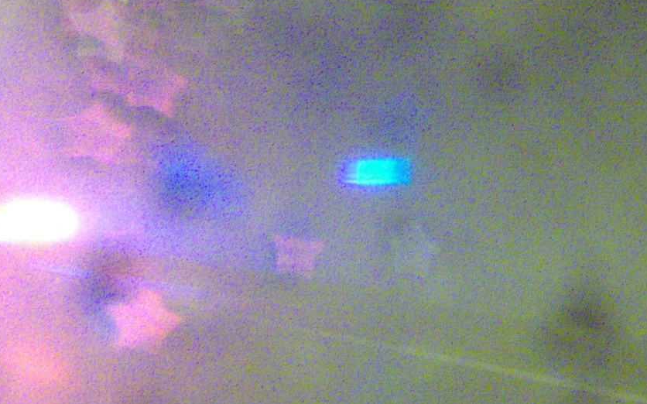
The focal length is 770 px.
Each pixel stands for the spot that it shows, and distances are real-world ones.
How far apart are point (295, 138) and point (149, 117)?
12.7ft

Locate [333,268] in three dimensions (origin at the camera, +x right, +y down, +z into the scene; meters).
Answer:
(0.14, 0.76, 9.41)

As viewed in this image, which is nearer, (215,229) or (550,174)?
(550,174)

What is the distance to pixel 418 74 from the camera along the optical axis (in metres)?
8.46

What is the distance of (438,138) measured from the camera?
8245mm

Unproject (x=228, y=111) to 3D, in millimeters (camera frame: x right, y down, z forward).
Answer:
(-1311, -1253, 11318)

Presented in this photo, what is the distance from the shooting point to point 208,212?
11.7 metres

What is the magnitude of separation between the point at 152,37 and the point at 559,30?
759 centimetres

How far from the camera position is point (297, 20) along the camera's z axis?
9873 mm

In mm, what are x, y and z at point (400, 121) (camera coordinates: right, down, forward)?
(876, -894, 8719)

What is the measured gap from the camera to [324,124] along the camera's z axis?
9771 millimetres

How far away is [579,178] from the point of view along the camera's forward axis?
6.85 m

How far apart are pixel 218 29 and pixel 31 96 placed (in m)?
7.14

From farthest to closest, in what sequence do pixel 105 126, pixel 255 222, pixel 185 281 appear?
pixel 105 126
pixel 185 281
pixel 255 222

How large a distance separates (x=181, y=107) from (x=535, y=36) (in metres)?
6.73

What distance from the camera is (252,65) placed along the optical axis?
10.8 meters

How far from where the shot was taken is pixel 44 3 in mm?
14791

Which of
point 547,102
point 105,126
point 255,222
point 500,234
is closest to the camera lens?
point 547,102

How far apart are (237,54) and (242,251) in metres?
2.66

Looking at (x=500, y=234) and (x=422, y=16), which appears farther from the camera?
(x=422, y=16)

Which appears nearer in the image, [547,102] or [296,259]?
[547,102]

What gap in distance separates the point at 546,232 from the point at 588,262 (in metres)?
0.53

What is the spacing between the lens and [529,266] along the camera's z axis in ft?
23.6
